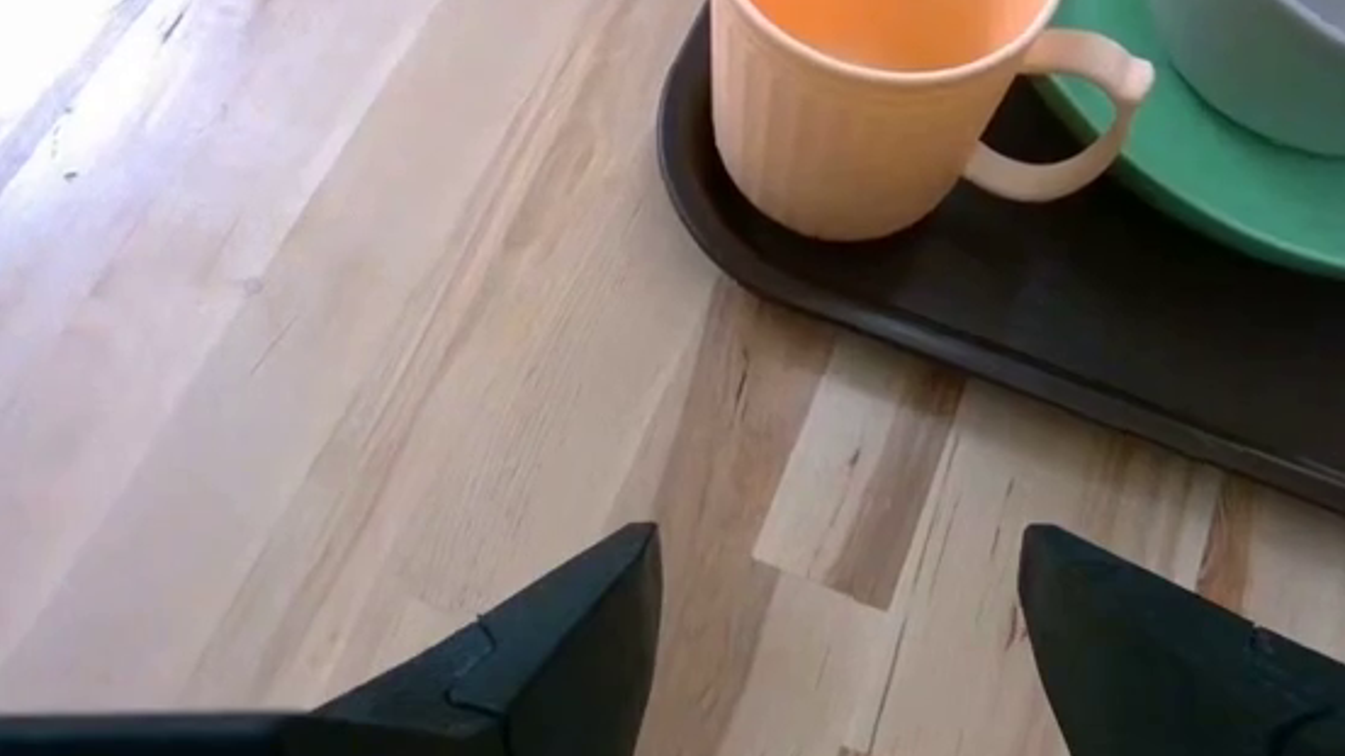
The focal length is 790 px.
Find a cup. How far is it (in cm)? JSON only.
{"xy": [864, 71], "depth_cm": 17.7}
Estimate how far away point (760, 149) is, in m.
0.222
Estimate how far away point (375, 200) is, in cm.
25.9
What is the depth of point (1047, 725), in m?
0.230
